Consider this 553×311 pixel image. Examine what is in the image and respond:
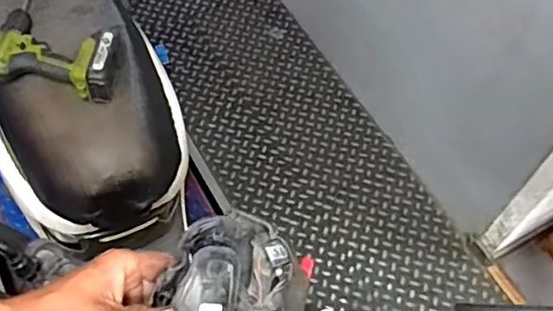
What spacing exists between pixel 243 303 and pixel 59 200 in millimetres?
575

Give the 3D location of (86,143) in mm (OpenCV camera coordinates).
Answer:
(-308, -19, 965)

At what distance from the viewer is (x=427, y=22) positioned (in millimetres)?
2292

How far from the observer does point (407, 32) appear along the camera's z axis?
7.699 feet

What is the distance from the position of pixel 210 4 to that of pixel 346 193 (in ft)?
2.99

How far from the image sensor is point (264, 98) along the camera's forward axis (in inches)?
82.87

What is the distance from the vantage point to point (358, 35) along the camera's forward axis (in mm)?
2445

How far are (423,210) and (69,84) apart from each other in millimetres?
1213

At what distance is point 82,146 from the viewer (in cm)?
96.0

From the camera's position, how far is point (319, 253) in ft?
5.86

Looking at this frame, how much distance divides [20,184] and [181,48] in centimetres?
114.7

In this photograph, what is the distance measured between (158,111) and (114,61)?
0.368 ft

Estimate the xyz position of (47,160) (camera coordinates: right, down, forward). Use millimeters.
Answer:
(-375, 9, 969)

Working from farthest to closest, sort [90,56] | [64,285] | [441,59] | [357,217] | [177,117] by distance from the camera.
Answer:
[441,59]
[357,217]
[177,117]
[90,56]
[64,285]

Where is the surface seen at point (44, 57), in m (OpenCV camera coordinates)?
(-0.381, -0.161, 0.975)

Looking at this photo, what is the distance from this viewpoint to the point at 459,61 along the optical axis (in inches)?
88.38

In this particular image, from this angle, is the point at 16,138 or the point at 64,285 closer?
the point at 64,285

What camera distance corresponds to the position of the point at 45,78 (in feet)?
3.25

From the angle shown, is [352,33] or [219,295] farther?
[352,33]

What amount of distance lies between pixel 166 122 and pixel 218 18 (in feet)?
4.30

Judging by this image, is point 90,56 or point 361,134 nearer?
point 90,56

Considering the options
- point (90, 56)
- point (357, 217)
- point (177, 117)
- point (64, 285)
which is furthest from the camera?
point (357, 217)

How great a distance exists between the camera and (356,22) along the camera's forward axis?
7.995 ft
